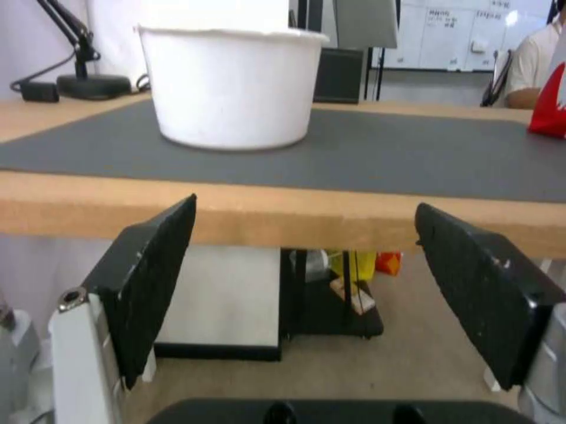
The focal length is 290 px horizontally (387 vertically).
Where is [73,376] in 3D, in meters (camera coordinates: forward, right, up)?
(0.062, -0.045, -0.027)

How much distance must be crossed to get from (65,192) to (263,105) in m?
0.19

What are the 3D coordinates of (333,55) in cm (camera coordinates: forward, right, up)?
(68.2, 12.5, 27.9)

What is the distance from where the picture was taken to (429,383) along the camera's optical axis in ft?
3.59

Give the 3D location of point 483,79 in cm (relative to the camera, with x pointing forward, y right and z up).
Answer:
(292.8, 209.3, 102.2)

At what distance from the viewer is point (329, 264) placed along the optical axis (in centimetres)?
148.6

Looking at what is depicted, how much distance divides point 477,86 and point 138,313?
3684 millimetres

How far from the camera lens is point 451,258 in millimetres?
101

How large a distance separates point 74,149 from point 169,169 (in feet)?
0.40

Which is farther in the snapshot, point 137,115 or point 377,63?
point 377,63

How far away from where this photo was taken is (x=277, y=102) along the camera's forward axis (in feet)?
1.02

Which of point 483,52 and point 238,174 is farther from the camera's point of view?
point 483,52

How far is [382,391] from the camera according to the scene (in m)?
1.05

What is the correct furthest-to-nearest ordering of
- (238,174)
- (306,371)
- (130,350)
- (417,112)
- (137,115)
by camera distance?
(306,371), (417,112), (137,115), (238,174), (130,350)

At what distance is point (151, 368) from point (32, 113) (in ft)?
2.73

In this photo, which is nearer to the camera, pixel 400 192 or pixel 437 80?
pixel 400 192

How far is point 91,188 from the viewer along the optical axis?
233 millimetres

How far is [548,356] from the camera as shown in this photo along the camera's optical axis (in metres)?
0.07

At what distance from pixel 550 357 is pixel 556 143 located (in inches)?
21.42

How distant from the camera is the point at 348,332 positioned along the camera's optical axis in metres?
1.19

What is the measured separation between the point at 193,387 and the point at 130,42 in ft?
2.88

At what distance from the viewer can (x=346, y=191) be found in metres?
0.25

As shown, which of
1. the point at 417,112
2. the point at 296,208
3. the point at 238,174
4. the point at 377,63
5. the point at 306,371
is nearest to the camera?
the point at 296,208
